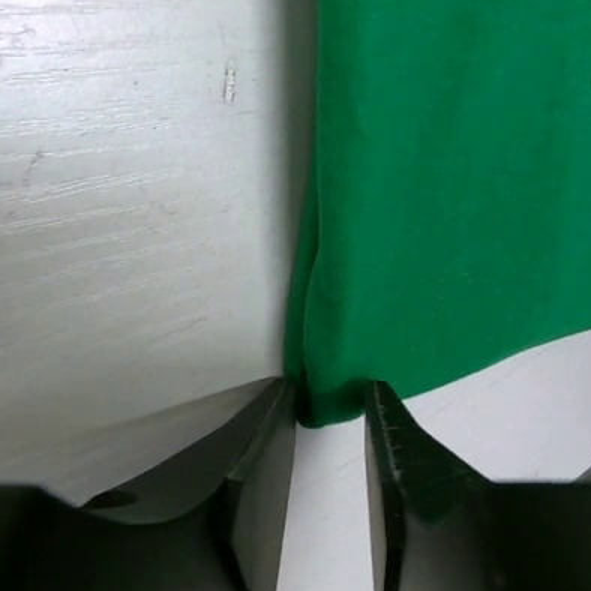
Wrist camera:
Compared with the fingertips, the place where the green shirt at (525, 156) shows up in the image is higher.
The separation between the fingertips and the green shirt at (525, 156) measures 93 mm.
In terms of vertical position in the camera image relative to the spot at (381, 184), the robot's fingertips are further down.
